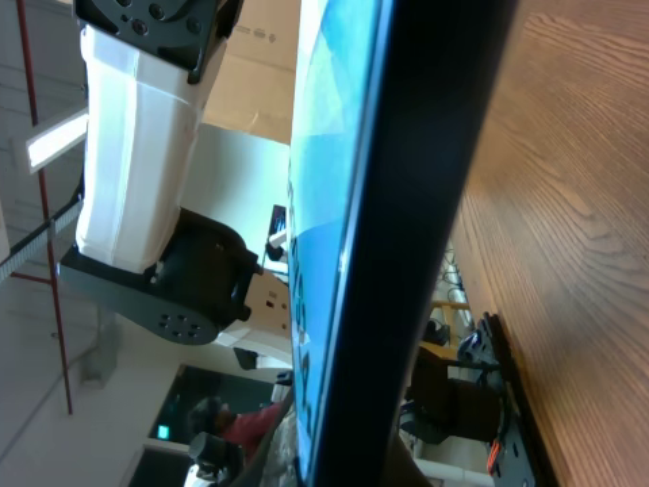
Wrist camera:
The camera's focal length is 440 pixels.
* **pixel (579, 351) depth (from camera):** 42cm
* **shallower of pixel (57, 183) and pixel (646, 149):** pixel (646, 149)
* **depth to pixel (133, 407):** 425cm
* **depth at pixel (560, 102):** 57cm
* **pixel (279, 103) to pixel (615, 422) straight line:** 75cm
